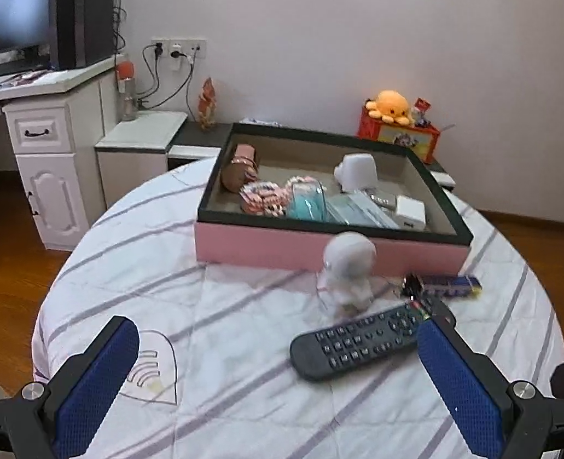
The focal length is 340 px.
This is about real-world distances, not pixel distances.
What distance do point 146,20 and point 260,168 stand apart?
1.22 meters

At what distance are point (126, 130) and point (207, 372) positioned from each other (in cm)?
129.3

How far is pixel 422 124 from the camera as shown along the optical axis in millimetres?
1401

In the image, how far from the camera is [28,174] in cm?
100.8

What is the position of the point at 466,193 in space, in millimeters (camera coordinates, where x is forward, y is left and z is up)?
(1777, -1092, 209)

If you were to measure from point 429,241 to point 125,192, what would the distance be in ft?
4.11

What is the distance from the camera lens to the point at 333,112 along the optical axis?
1.50 metres

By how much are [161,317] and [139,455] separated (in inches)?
4.68

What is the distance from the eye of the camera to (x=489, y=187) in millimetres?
1758

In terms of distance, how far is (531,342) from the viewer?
0.882 ft

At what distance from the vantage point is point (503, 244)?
16.16 inches

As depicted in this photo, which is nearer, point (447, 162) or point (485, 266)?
point (485, 266)

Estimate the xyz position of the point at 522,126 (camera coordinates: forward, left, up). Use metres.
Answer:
(1.512, -1.391, 0.582)

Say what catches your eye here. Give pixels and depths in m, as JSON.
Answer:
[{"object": "striped round bed cover", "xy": [261, 452], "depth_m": 0.184}, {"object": "black remote control", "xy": [362, 345], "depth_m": 0.249}, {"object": "pink open box", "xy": [283, 246], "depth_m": 0.313}]

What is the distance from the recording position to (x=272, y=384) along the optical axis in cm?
22.8

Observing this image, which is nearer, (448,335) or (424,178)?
(448,335)

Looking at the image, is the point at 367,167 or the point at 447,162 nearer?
the point at 367,167

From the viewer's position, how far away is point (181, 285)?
293mm
